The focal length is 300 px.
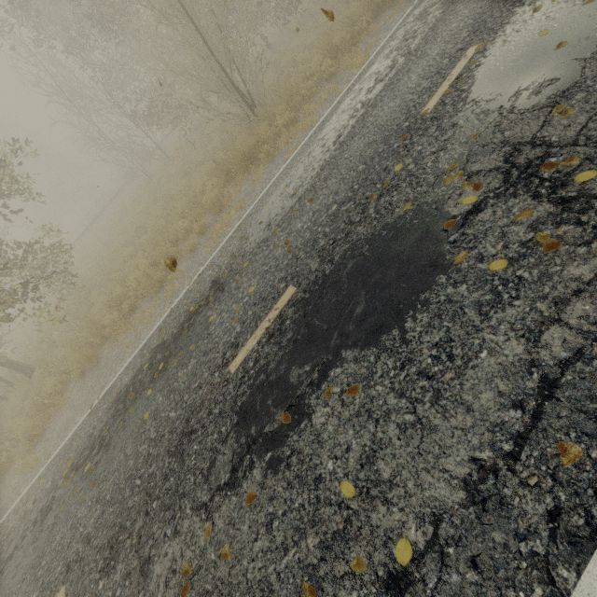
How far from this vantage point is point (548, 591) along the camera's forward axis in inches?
65.6

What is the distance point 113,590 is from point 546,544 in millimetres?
4361

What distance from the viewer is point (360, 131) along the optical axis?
579cm

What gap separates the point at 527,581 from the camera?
1.72 meters

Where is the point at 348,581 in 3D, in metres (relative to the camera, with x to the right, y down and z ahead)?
(0.37, 2.08, 2.19)

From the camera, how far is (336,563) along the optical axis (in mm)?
2291

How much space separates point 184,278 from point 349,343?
20.1 ft

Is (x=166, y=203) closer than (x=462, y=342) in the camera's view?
No

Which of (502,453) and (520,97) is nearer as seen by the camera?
(502,453)

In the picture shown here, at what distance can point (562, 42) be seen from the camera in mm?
3707

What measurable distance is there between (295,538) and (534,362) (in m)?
2.40

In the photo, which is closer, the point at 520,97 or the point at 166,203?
the point at 520,97

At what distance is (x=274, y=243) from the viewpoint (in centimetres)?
546

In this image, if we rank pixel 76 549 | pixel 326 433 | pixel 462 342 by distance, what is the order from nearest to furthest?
pixel 462 342 < pixel 326 433 < pixel 76 549

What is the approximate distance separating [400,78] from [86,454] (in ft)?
31.1

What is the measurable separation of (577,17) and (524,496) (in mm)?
5640

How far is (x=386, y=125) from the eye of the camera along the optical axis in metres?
5.28

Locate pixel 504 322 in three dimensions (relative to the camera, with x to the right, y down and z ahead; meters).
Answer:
(1.71, 0.20, 2.48)

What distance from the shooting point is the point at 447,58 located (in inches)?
206

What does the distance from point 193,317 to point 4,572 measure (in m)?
5.29

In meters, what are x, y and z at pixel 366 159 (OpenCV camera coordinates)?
(1.15, -2.35, 5.07)

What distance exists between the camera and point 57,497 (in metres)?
5.39

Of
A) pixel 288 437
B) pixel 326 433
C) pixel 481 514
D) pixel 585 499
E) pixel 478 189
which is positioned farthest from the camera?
pixel 478 189
